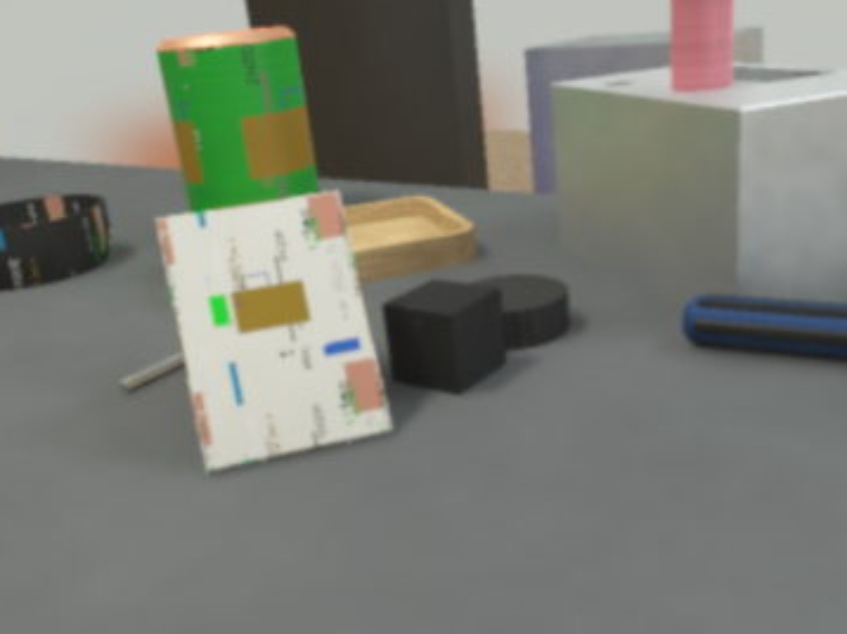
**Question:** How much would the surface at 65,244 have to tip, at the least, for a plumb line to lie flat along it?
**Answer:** Approximately 7°

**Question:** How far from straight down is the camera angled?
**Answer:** Approximately 71°

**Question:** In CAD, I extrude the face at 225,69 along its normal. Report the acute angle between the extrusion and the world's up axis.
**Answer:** Approximately 90°

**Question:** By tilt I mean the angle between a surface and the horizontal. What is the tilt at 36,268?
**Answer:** Approximately 74°

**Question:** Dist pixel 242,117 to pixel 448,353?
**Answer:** Approximately 25.3 cm

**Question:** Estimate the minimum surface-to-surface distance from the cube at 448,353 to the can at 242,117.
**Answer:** Approximately 21.0 cm

